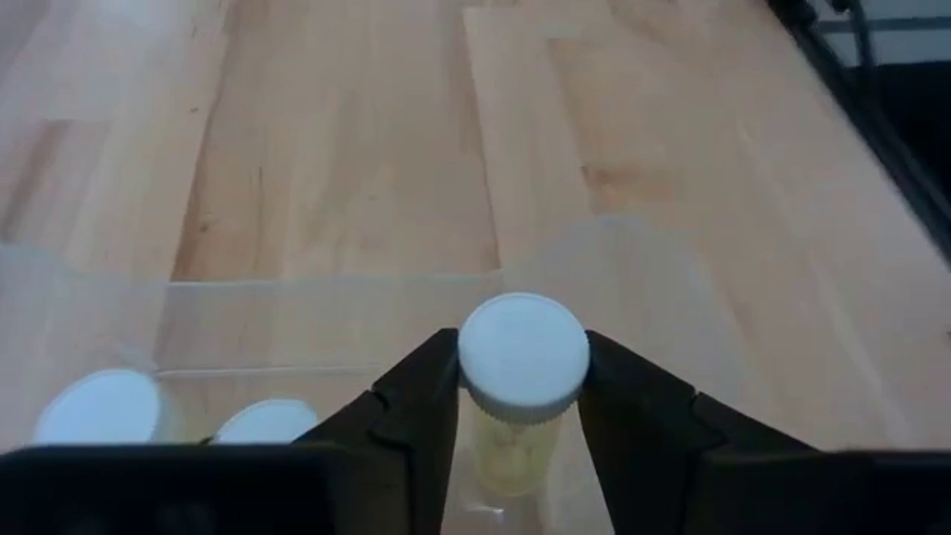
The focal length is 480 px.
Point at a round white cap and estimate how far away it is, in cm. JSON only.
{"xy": [107, 410], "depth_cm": 10.9}
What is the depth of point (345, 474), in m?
0.039
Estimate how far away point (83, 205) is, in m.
0.217
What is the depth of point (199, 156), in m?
0.234
